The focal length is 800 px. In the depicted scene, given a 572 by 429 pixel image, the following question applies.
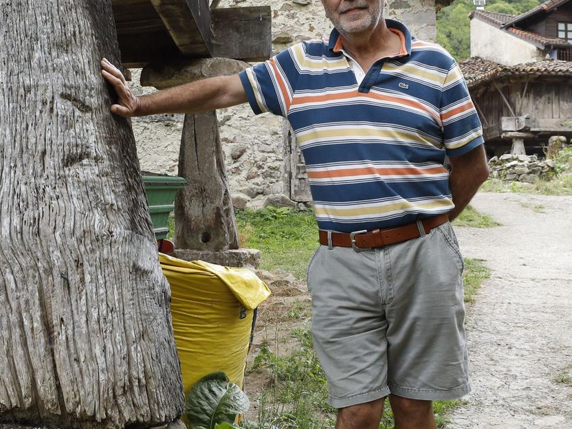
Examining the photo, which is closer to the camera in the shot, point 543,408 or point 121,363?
point 121,363

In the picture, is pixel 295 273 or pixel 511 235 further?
pixel 511 235

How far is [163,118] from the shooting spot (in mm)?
11682

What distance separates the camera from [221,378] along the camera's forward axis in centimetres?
290

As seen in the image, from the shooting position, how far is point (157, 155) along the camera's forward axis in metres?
11.8

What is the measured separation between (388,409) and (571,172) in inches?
698

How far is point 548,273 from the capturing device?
8440 mm

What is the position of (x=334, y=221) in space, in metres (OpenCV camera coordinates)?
(0.13, 0.02, 2.28)

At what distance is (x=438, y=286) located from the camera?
7.33ft

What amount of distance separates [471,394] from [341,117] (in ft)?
8.58

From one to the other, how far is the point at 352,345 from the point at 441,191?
50 centimetres

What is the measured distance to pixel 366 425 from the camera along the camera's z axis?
2.27 meters

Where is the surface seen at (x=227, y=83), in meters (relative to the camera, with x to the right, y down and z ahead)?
(-0.18, -0.40, 2.41)

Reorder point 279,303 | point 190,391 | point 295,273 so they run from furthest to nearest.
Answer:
1. point 295,273
2. point 279,303
3. point 190,391

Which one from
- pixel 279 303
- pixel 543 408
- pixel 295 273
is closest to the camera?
pixel 543 408

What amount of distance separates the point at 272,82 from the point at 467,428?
2234 mm

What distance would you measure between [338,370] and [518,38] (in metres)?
29.3

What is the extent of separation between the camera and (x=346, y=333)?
2271mm

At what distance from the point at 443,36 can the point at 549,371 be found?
1884 inches

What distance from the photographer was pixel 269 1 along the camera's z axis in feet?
38.6

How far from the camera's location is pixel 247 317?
121 inches

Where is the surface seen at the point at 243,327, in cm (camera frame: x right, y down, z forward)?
(-17, 44, 307)

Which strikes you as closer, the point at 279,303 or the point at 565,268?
the point at 279,303
